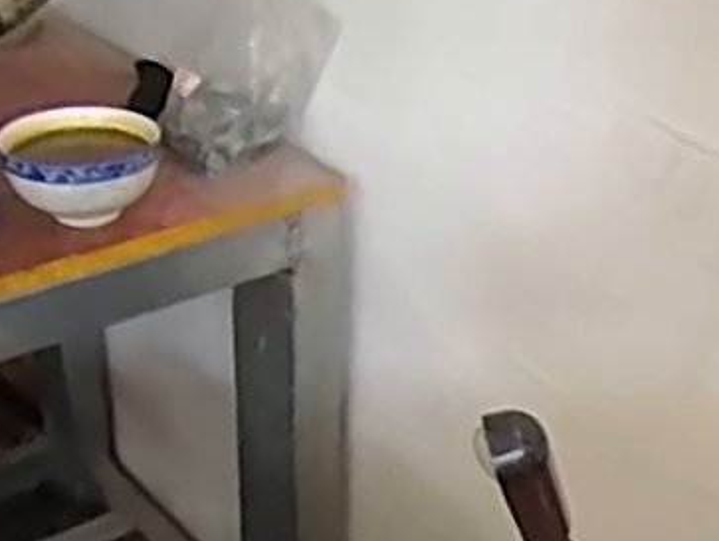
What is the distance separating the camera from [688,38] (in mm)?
686

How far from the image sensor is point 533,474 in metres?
0.342

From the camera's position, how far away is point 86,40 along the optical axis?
125.6 centimetres

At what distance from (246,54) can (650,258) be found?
1.338ft

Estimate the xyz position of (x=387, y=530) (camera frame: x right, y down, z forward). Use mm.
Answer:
(27, 250, 1146)

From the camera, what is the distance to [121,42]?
4.118 ft

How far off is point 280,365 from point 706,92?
46.4 cm

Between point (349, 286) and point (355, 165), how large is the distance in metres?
0.107

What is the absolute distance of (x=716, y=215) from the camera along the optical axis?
700mm

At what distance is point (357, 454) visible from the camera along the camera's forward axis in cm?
109.8

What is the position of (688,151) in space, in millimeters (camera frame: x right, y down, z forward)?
(191, -69, 701)

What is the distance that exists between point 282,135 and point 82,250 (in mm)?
197

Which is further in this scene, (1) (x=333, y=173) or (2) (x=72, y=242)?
(1) (x=333, y=173)

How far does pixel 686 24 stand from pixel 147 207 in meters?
0.420

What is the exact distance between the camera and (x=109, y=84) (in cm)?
128.5

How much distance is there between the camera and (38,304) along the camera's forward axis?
84.3 centimetres

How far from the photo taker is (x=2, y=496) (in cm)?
153.8

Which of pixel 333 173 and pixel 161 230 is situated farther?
pixel 333 173

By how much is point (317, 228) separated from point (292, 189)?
0.121ft

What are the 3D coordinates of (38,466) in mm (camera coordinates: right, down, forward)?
(-408, 250, 1531)
